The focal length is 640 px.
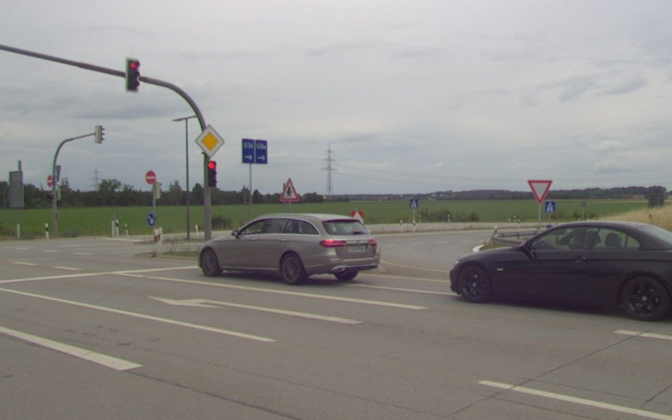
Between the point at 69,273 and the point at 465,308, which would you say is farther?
the point at 69,273

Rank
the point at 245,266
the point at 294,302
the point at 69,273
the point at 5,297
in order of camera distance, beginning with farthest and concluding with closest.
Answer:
the point at 69,273
the point at 245,266
the point at 5,297
the point at 294,302

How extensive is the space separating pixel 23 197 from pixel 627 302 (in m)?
41.8

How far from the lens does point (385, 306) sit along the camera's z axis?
10393 millimetres

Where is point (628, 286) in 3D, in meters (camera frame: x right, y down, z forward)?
(4.11, 1.05, 8.87)

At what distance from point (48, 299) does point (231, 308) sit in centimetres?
382

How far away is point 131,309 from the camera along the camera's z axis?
1038cm

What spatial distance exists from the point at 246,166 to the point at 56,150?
22914 millimetres

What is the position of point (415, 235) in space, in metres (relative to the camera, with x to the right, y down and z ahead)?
(6.76, 2.11, 54.36)

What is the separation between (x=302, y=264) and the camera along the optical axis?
13374 millimetres

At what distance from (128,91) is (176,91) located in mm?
1994

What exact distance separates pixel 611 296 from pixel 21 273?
15048mm

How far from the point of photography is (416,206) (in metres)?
56.1

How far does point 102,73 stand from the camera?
20.3 meters

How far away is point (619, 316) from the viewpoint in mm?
9202

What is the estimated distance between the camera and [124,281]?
49.4 ft

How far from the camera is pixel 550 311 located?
9697 mm

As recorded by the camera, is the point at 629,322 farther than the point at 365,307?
No

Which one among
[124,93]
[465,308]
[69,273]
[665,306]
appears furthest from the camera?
[124,93]

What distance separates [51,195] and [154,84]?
24.2 m

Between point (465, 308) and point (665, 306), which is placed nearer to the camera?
point (665, 306)

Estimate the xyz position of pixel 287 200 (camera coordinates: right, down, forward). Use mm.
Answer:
(-2151, -383, 28841)

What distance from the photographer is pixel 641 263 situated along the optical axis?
28.5ft
